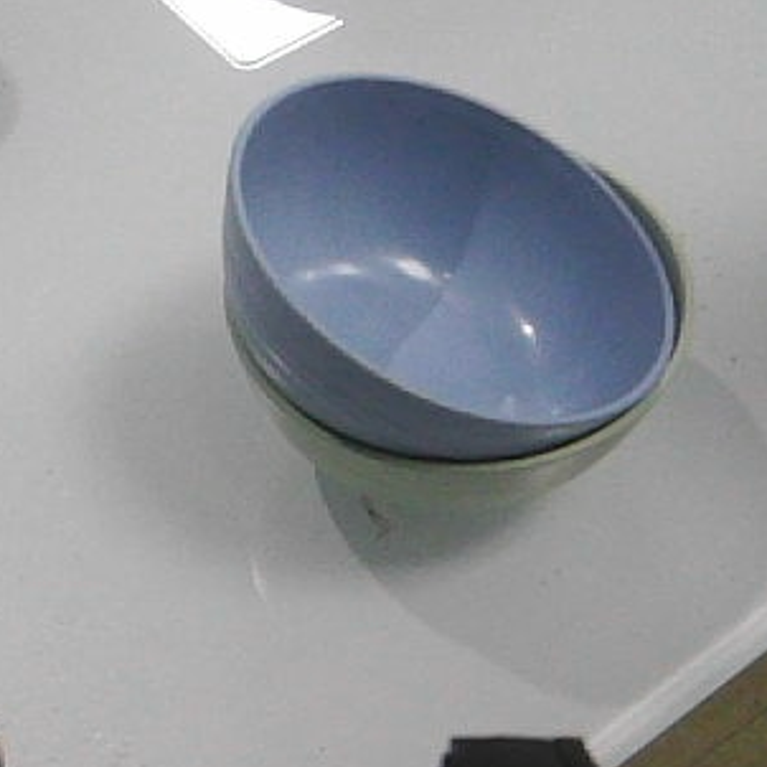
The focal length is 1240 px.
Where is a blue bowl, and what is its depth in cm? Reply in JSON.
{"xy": [448, 290], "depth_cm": 42.0}
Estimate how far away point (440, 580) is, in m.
0.378
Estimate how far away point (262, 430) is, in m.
0.412
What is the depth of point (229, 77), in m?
0.511
